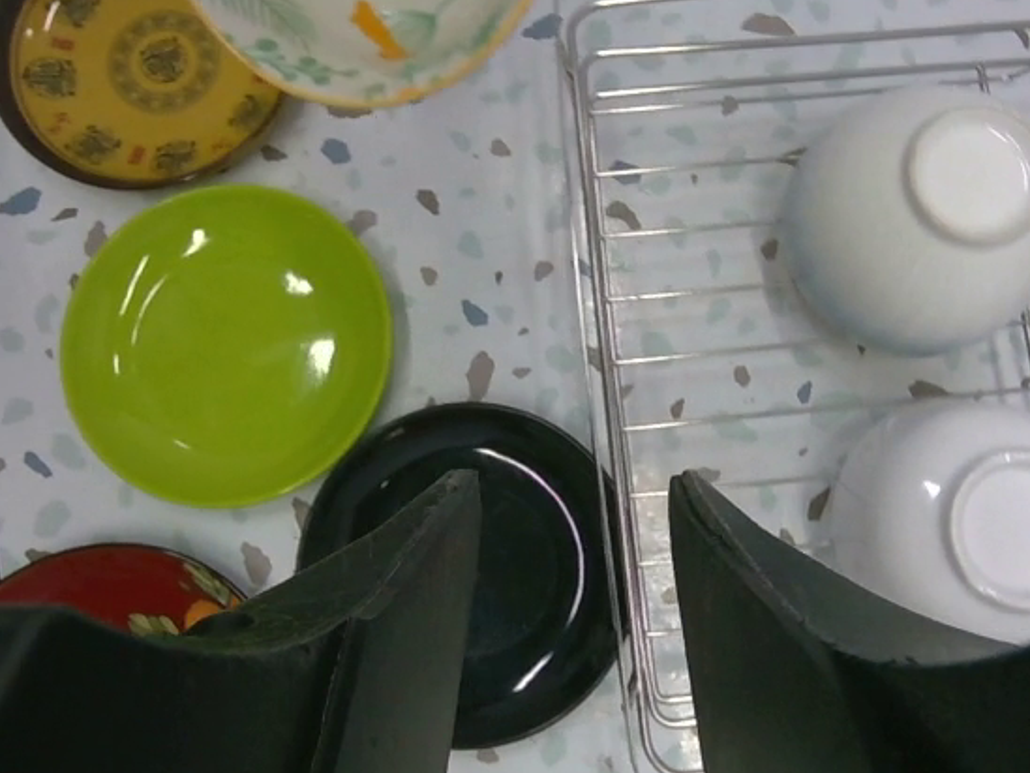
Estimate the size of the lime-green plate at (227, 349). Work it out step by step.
Actual size: about 15.1 cm
Edges: (108, 464), (344, 228)
Size in the image = sqrt((344 - 108)^2 + (464 - 228)^2) = 334 px
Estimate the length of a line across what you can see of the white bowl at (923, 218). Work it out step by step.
Actual size: about 10.9 cm
Edges: (865, 102), (982, 337)
Size in the image = sqrt((982 - 865)^2 + (337 - 102)^2) = 263 px
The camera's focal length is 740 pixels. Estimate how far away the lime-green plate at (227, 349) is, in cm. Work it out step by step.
Distance = focal length * actual size / size in the image = 740 * 15.1 / 334 = 33.5 cm
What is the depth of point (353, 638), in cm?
7.1
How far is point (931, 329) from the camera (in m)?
0.299
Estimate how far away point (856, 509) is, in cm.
30.3
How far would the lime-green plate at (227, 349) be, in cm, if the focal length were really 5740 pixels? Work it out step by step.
Distance = focal length * actual size / size in the image = 5740 * 15.1 / 334 = 259.5 cm
